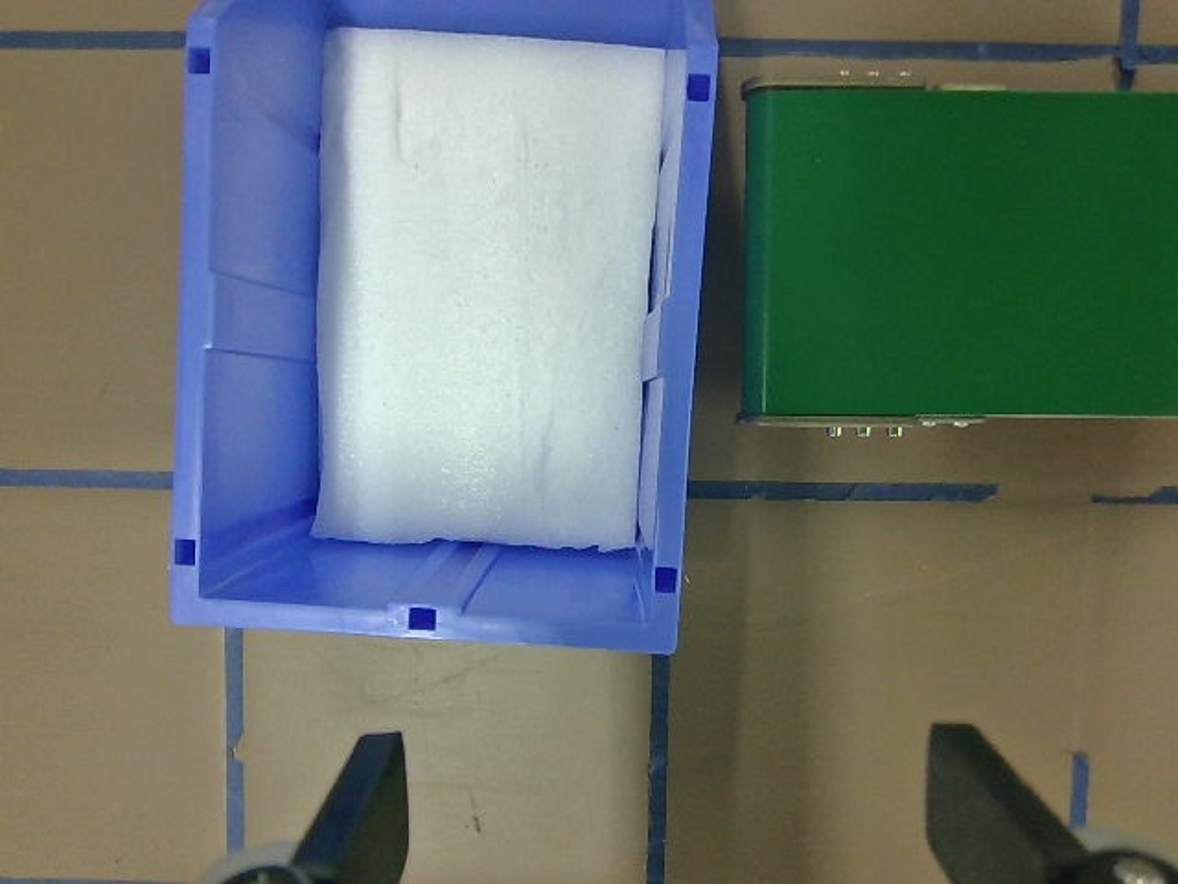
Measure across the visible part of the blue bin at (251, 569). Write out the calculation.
True span ~ 20.0 cm
Edges: (181, 312), (696, 327)
Span in the image = sqrt((696 - 181)**2 + (327 - 312)**2) = 515 px
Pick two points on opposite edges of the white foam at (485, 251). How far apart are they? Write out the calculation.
True span ~ 25.3 cm
Edges: (474, 538), (494, 37)
Span in the image = sqrt((494 - 474)**2 + (538 - 37)**2) = 501 px
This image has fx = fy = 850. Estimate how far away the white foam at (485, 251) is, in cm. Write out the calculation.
Distance = focal length * true span / span in the image = 850 * 25.3 / 501 = 42.9 cm
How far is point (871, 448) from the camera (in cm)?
47.1
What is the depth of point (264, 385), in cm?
38.4
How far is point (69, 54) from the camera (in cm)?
45.7
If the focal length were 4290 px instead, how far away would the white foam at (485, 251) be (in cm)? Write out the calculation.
Distance = focal length * true span / span in the image = 4290 * 25.3 / 501 = 216.6 cm
